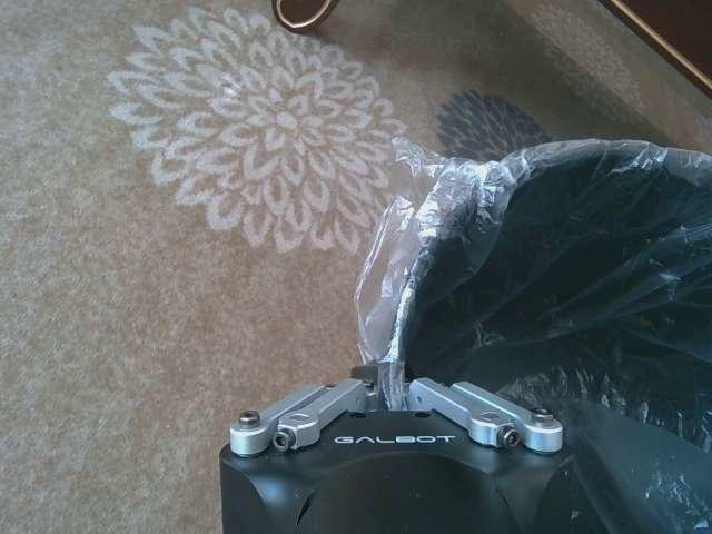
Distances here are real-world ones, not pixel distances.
Pixel (x=77, y=229) and pixel (x=566, y=106) sit about 110.7 centimeters from each other.
Straight-line distance, pixel (x=263, y=365) to pixel (x=75, y=472): 19.2 centimeters.
As for pixel (x=560, y=124) and pixel (x=263, y=365), the farther away is pixel (x=560, y=124).
In this image, the depth of pixel (x=77, y=229) is roughly 45.7 centimeters.
In the depth comparison of pixel (x=658, y=71) and pixel (x=75, y=472), the closer one is pixel (x=75, y=472).
In this image, the depth of pixel (x=63, y=17) is roughly 54.9 centimeters.
The photo places pixel (x=566, y=106) at a depth of 109.9 centimeters.
